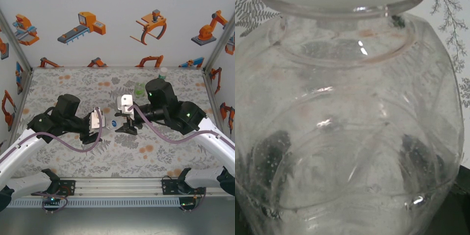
Question: What distance is the surface at (x=402, y=17) from the camera at?
Options: 36 cm | 61 cm
Answer: 36 cm

Question: Find the distance between the surface at (x=464, y=90) and the camera.
Options: 36 cm | 8 cm | 17 cm
Answer: 36 cm

Question: distance from camera to the surface at (x=448, y=79)?
Options: 36 cm | 8 cm | 3 cm | 16 cm
Answer: 36 cm

Question: Work out which of the surface at (x=447, y=76) and the surface at (x=452, y=216) is closer to the camera.
Options: the surface at (x=452, y=216) | the surface at (x=447, y=76)
Answer: the surface at (x=452, y=216)

Question: how far apart the surface at (x=432, y=13) and the surface at (x=447, y=76)
Options: 5 cm | 8 cm | 22 cm | 14 cm
Answer: 8 cm

